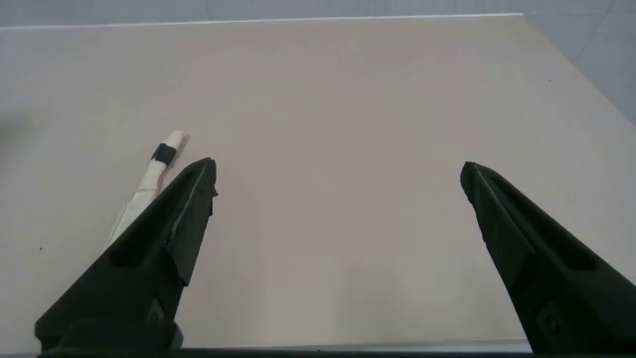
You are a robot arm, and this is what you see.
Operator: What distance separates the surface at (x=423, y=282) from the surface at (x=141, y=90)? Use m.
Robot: ~0.494 m.
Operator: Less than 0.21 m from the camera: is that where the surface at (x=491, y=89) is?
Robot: Nope.
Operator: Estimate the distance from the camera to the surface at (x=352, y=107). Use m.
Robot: ~0.485 m.
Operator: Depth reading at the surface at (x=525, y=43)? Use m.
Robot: ~0.597 m.
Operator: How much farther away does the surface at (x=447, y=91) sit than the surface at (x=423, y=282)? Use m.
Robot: ~0.185 m.
